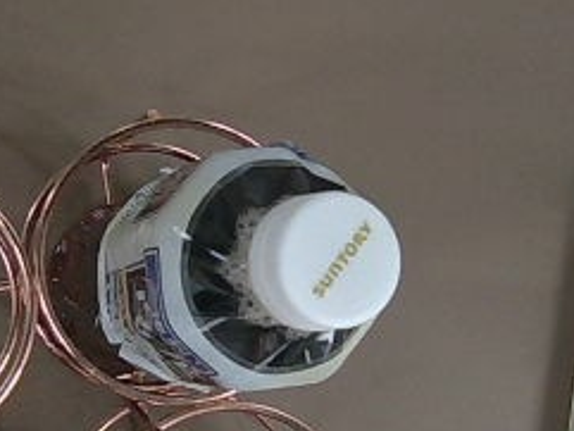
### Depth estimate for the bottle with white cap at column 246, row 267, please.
284mm

